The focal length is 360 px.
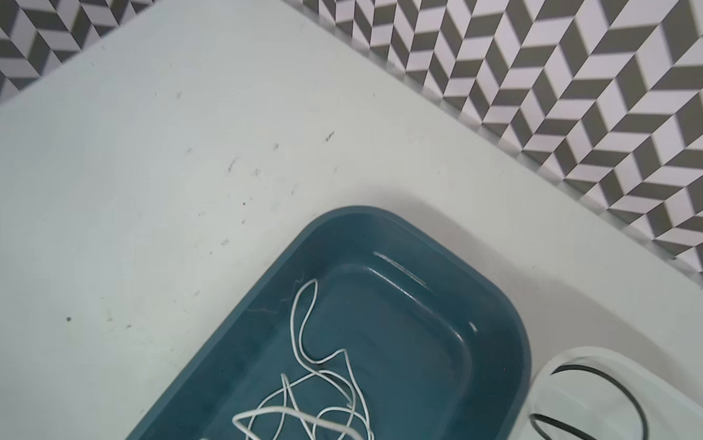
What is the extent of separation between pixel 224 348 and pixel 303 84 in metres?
0.31

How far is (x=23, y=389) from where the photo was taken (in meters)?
0.25

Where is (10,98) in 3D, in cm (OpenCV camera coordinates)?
(-37.5, -12.1, 40.7)

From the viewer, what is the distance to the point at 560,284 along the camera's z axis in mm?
313

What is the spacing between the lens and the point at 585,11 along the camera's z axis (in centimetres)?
29.9

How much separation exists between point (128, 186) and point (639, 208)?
50.0 cm

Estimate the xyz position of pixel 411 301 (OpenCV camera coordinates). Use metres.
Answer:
(0.052, 0.066, 0.298)

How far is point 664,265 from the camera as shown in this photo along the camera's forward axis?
33.6 cm

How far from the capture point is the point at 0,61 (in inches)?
15.26

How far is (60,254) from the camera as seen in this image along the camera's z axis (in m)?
0.31

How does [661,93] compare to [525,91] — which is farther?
[525,91]

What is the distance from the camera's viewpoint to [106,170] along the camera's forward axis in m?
0.36

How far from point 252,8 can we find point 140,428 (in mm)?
479

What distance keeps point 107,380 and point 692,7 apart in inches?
19.00

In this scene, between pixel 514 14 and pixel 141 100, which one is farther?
pixel 141 100

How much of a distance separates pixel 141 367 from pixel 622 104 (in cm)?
44.3

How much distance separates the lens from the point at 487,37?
14.16 inches

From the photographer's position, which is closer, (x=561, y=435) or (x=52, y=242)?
(x=561, y=435)

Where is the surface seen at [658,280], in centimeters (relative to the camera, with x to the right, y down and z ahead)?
(28.2, 5.3, 32.5)

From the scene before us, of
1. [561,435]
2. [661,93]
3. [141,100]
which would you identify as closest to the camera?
[561,435]

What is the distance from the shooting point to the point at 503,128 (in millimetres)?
398

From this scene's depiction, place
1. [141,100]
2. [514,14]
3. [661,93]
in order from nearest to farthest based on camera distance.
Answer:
[661,93] < [514,14] < [141,100]

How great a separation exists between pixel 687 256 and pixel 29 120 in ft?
2.25
